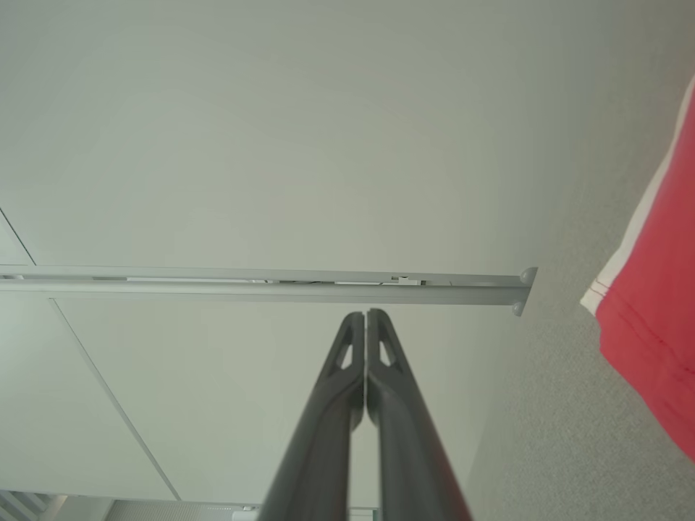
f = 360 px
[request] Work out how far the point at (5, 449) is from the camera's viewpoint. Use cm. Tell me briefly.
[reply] About 106.3 cm.
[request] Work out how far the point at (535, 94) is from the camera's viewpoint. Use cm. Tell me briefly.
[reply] About 45.6 cm.
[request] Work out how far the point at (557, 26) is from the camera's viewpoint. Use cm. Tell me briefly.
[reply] About 41.9 cm.
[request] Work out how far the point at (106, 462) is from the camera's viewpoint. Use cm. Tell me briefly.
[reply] About 106.7 cm.
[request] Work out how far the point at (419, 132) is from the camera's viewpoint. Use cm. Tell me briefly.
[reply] About 48.9 cm.
